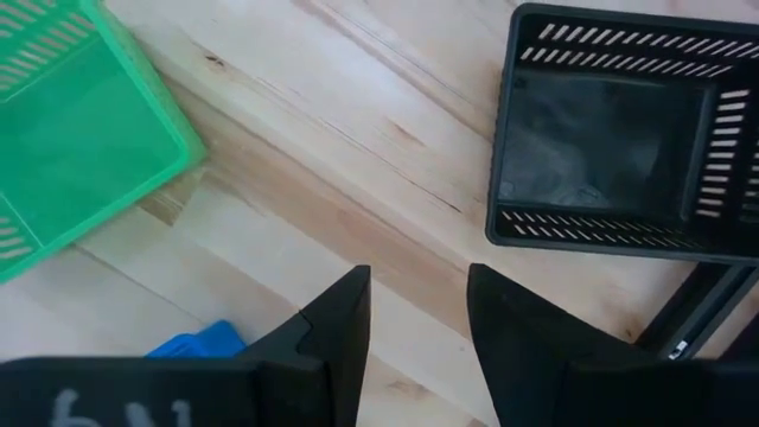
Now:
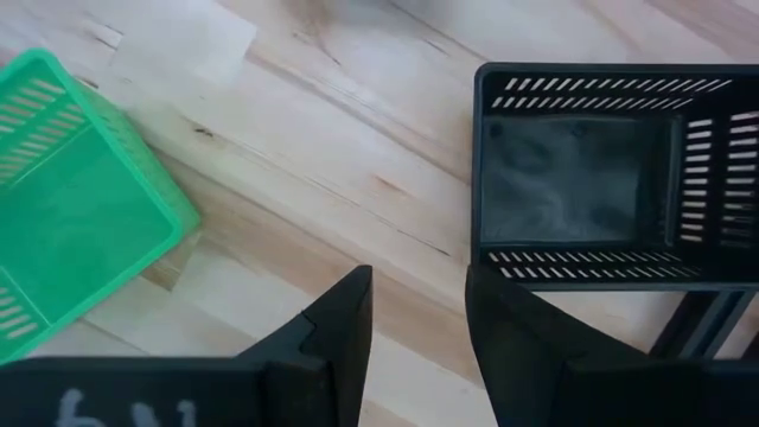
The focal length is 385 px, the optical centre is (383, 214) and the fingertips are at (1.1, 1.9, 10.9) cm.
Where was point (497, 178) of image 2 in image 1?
[519, 136]
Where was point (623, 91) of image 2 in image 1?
[661, 51]
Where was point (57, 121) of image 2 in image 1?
[59, 30]
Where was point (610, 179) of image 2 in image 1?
[631, 147]
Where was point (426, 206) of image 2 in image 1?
[441, 159]
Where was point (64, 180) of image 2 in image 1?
[64, 99]
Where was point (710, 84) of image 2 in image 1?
[755, 50]
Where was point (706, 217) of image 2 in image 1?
[727, 192]
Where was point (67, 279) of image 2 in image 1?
[63, 203]
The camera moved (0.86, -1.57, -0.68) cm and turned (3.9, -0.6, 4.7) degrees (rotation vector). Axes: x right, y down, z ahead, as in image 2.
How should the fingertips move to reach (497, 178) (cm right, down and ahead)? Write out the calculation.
In image 1: (519, 136)
Lens distortion: small
Without the rotation = (519, 136) rotated by (-3.9, 0.6, -4.7) degrees = (516, 152)
Disparity in y = 152 − 178 = -26 px
Pixels from centre = 152 − 214 = -62 px
Depth = (focal length × move down − pixels from centre × move ahead) ÷ disparity = (385 × (-1.57) − (-62) × (-0.68)) ÷ (-26) = (-604.45 − 42.16) ÷ (-26) = -646.61 ÷ (-26) = 24.9 cm
Right of the camera = (x − centre x) × depth ÷ focal length = (497 − 383) × 24.9 ÷ 385 = 7.4 cm
Down from the camera = (y − centre y) × depth ÷ focal length = (178 − 214) × 24.9 ÷ 385 = -2.3 cm
From the fingertips = (right, down, depth) − fingertips = (7.4, -2.3, 24.9) − (1.1, 1.9, 10.9) = (6.3, -4.2, 14.0) cm
Between the fingers? no
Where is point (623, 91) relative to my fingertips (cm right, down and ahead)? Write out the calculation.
In image 1: (661, 51)
Lens distortion: small
Without the rotation = (661, 51) rotated by (-3.9, 0.6, -4.7) degrees = (646, 58)
Disparity in y = 58 − 91 = -33 px
Pixels from centre = 58 − 214 = -156 px
Depth = (focal length × move down − pixels from centre × move ahead) ÷ disparity = (385 × (-1.57) − (-156) × (-0.68)) ÷ (-33) = (-604.45 − 106.08) ÷ (-33) = -710.53 ÷ (-33) = 21.5 cm
Right of the camera ≈ 13.6 cm
Down from the camera ≈ -6.9 cm
From the fingertips = (right, down, depth) − fingertips = (13.6, -6.9, 21.5) − (1.1, 1.9, 10.9) = (12.5, -8.8, 10.6) cm
Between the fingers? no
